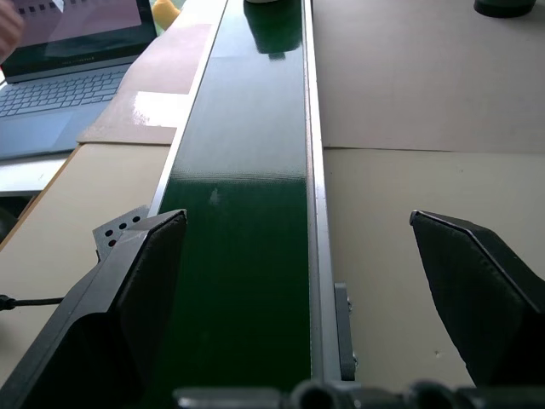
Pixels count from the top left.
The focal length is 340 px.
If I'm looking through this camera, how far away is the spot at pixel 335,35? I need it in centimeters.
36.3 cm from the camera.
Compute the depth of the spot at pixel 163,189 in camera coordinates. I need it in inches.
Roughly 7.3 in.
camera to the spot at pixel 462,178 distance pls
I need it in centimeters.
Close to 22.4 cm.
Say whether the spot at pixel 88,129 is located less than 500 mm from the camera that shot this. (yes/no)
Yes.
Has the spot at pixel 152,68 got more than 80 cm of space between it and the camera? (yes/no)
No.
